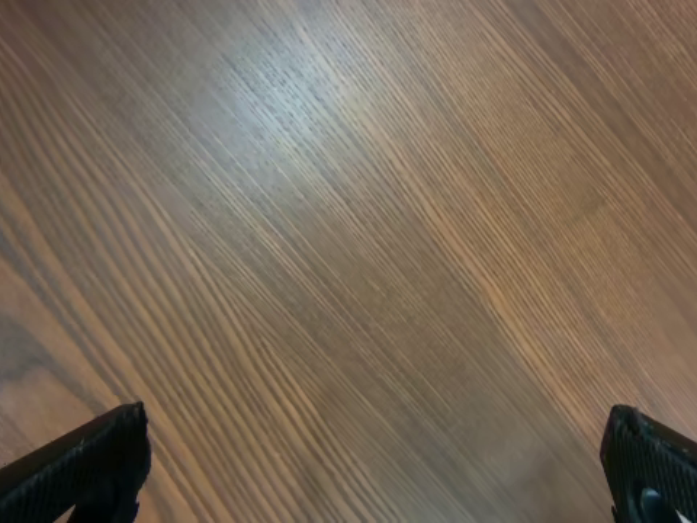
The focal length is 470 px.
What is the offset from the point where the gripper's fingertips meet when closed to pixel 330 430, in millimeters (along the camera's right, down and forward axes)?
(-16, 70, 197)

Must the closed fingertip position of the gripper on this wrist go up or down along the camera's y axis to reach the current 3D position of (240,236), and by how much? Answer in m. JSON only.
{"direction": "up", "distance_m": 0.049}

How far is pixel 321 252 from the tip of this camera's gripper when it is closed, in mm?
199

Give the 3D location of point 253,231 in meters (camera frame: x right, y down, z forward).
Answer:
(-0.057, -0.018, 0.290)

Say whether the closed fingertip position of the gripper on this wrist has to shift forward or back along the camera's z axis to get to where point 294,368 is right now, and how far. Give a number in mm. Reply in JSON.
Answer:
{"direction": "forward", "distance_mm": 196}

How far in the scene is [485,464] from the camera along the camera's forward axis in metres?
0.29

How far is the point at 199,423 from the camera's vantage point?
0.29m

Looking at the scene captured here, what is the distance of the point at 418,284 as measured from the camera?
0.946 feet

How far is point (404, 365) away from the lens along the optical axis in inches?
11.42

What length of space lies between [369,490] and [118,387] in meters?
0.17

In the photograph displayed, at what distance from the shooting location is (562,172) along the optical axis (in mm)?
285

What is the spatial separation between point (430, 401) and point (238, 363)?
120 millimetres

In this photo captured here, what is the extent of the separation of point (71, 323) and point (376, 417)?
0.19 metres

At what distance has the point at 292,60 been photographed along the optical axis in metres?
0.29

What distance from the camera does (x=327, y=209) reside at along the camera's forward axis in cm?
28.8

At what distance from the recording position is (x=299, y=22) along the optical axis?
286mm

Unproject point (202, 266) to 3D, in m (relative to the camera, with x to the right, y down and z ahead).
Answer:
(-0.087, 0.003, 0.291)

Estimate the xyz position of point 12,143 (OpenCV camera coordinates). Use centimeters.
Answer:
(-19.9, -7.0, 29.1)

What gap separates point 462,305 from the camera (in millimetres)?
288

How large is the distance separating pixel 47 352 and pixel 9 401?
3.8cm

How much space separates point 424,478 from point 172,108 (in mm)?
274

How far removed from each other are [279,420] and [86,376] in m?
0.12
